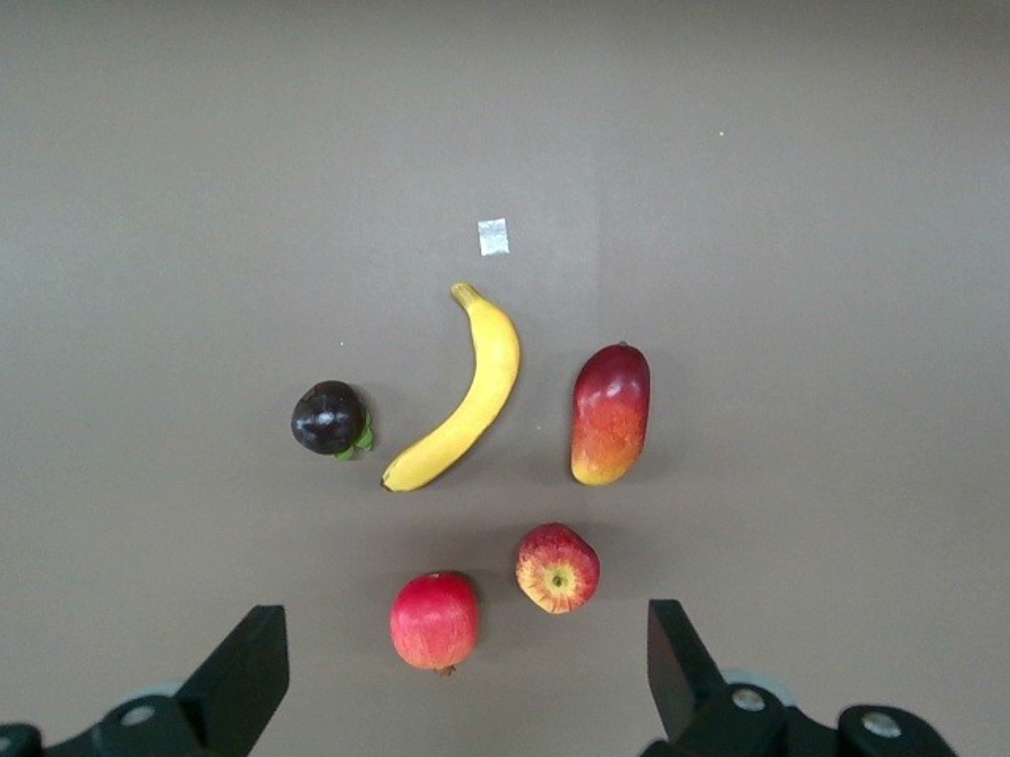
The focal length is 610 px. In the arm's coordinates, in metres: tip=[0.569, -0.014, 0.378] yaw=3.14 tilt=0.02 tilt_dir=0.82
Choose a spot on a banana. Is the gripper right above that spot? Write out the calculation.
Banana: pixel (433, 453)
Spot straight below the gripper: (505, 410)
Error right in the image ≈ -0.061 m
Error up in the image ≈ -0.031 m
Image right, in the arm's axes = (cos(yaw), sin(yaw)) = (cos(3.14), sin(3.14)) = (-1.000, 0.002)
Image up, in the arm's axes = (-sin(yaw), cos(yaw)) = (-0.002, -1.000)
Move = error right × image right + error up × image up = -0.061 × (-1.000, 0.002) + (-0.031) × (-0.002, -1.000) = (0.061, 0.031) m
Goal = tip + move = (0.569, -0.014) + (0.061, 0.031) = (0.630, 0.017) m
Length of the move = √(0.061² + 0.031²) = 0.068 m
Lined up (within 0.02 m)? 0.068 ≥ 0.02, so no
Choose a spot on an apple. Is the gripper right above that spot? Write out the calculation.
Apple: pixel (556, 566)
Spot straight below the gripper: (505, 410)
Error right in the image ≈ 0.040 m
Error up in the image ≈ -0.121 m
Image right, in the arm's axes = (cos(yaw), sin(yaw)) = (cos(3.14), sin(3.14)) = (-1.000, 0.002)
Image up, in the arm's axes = (-sin(yaw), cos(yaw)) = (-0.002, -1.000)
Move = error right × image right + error up × image up = 0.040 × (-1.000, 0.002) + (-0.121) × (-0.002, -1.000) = (-0.040, 0.121) m
Goal = tip + move = (0.569, -0.014) + (-0.040, 0.121) = (0.529, 0.107) m
Length of the move = √((-0.040)² + 0.121²) = 0.127 m
Lined up (within 0.02 m)? 0.127 ≥ 0.02, so no
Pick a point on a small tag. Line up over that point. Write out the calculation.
Small tag: pixel (493, 232)
Spot straight below the gripper: (505, 410)
Error right in the image ≈ -0.006 m
Error up in the image ≈ 0.157 m
Image right, in the arm's axes = (cos(yaw), sin(yaw)) = (cos(3.14), sin(3.14)) = (-1.000, 0.002)
Image up, in the arm's axes = (-sin(yaw), cos(yaw)) = (-0.002, -1.000)
Move = error right × image right + error up × image up = -0.006 × (-1.000, 0.002) + 0.157 × (-0.002, -1.000) = (0.006, -0.157) m
Goal = tip + move = (0.569, -0.014) + (0.006, -0.157) = (0.575, -0.171) m
Length of the move = √(0.006² + (-0.157)²) = 0.157 m
Lined up before moving (within 0.02 m)? 0.157 ≥ 0.02, so no
